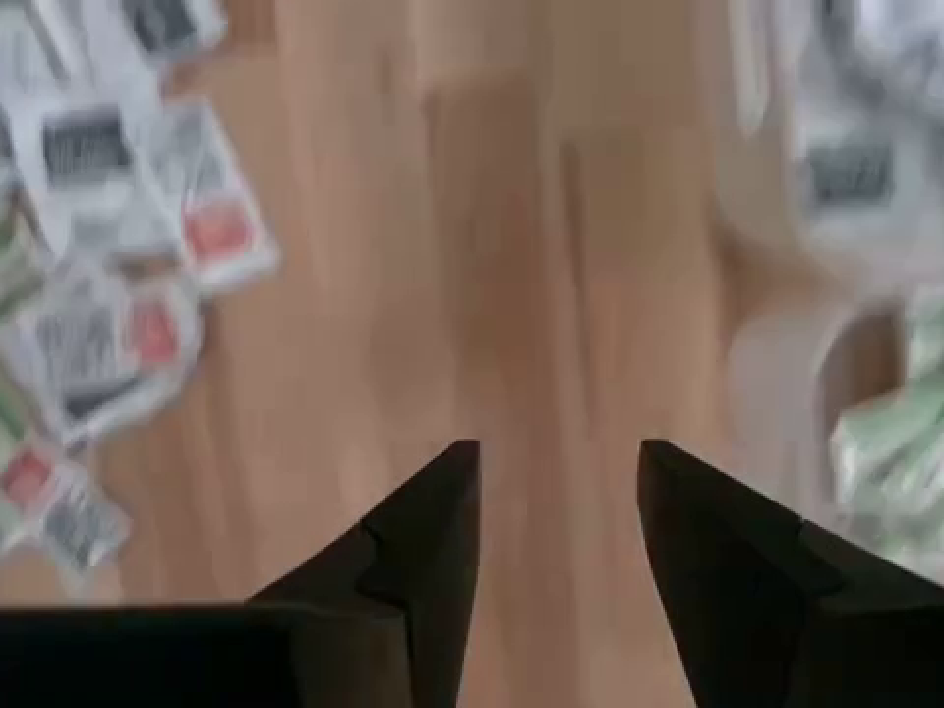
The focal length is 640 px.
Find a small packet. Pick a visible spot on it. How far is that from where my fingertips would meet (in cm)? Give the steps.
Where the fingertips would meet: pixel (571, 466), depth: about 10.9 cm
Small packet: pixel (231, 252), depth: about 21.2 cm
Ahead = object depth - fingertip depth = 21.2 - 10.9 = 10.3 cm
Right of the fingertips: about -10.3 cm
Down from the fingertips: about -5.3 cm
Distance = sqrt(ahead^2 + right^2 + down^2) = sqrt(10.3^2 + (-10.3)^2 + (-5.3)^2) = 15.5 cm
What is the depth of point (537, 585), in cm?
22.4
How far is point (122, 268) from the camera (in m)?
0.213
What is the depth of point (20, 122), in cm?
20.7
